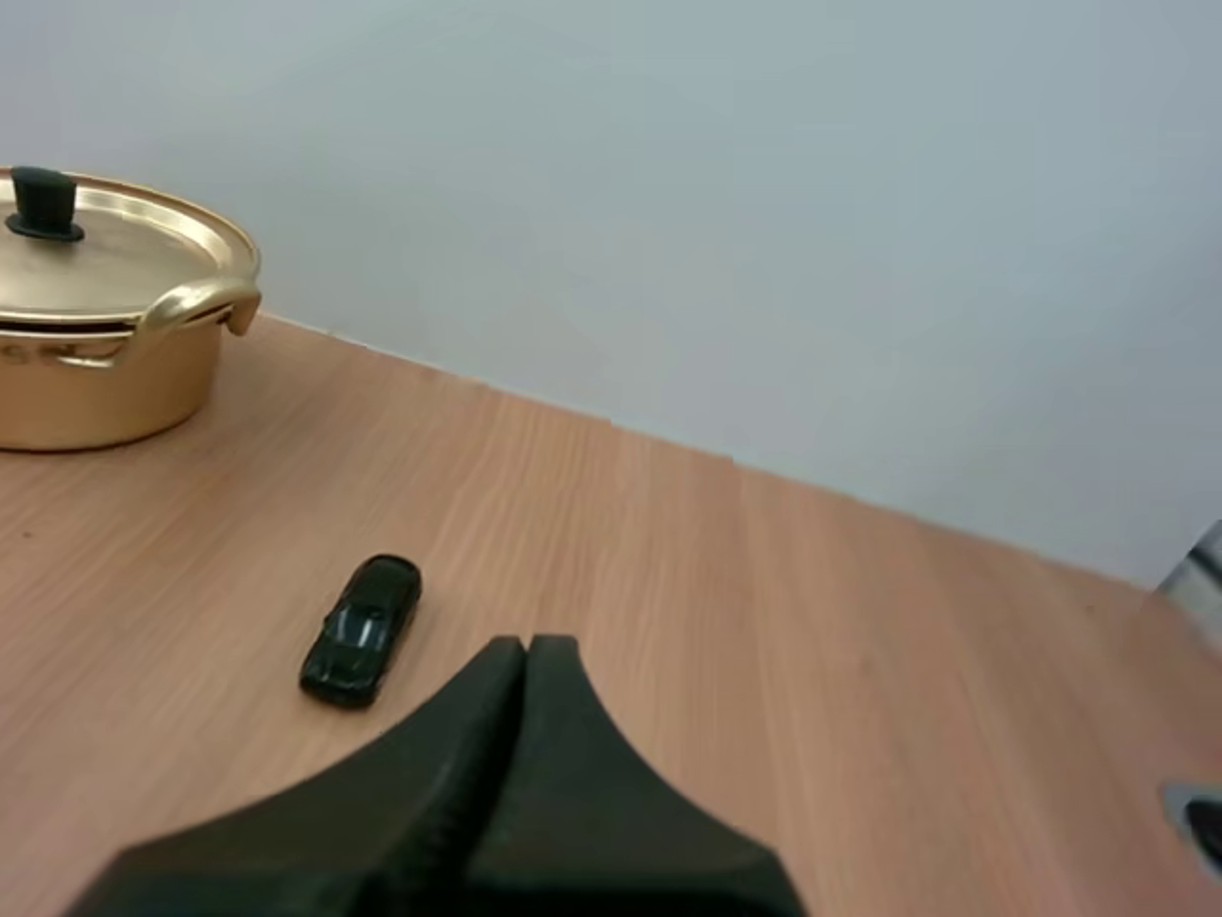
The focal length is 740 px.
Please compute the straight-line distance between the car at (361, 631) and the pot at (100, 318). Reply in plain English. Best guess: 0.163 m.
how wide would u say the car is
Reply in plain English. Maybe 0.028 m.
